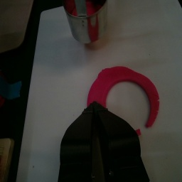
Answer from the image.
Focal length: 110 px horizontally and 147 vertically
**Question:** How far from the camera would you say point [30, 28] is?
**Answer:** 23.9 centimeters.

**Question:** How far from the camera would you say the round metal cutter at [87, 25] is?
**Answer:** 13.8 centimeters.

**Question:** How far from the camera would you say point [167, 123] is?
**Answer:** 13.2 centimeters.

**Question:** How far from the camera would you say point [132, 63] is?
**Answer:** 16.4 centimeters.

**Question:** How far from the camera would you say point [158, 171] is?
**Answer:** 11.8 centimeters.

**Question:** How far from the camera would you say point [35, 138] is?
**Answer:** 15.1 centimeters.

